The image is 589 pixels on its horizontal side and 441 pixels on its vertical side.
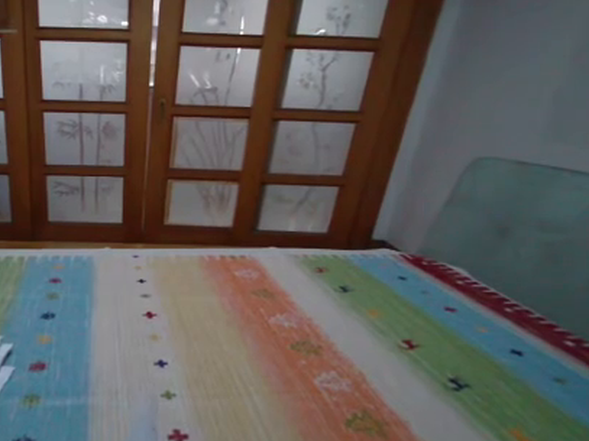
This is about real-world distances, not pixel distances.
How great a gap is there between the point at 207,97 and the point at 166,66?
289 mm

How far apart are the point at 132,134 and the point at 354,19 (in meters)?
1.23

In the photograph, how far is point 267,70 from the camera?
2.10 metres

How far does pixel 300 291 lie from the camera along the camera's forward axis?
0.82 meters

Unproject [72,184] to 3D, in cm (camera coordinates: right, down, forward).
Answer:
(-114.0, -24.7, 217.9)

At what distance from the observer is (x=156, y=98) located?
6.843 ft

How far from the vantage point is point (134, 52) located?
193.1 cm

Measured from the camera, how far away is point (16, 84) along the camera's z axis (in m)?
1.79

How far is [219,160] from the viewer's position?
7.822ft

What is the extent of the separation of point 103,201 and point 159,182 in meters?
0.35

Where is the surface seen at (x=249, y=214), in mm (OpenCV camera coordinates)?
(-240, -39, 2560)

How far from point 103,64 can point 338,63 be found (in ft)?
3.69

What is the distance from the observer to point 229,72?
2.11 m

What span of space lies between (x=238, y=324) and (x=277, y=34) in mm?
1891

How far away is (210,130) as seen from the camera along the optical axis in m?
2.28

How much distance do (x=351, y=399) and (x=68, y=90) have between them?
2.02 metres

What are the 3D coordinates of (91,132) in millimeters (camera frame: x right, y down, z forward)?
(-997, -597, 2104)

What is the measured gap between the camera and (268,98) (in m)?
2.25
